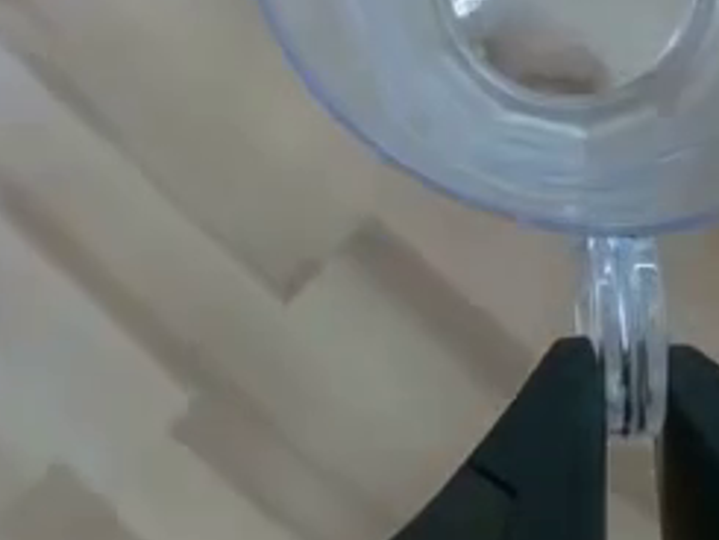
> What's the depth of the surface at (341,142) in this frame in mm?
360 mm.
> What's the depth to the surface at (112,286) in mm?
361 mm.
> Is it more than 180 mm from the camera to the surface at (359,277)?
Yes.
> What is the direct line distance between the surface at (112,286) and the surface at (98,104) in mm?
69 mm.
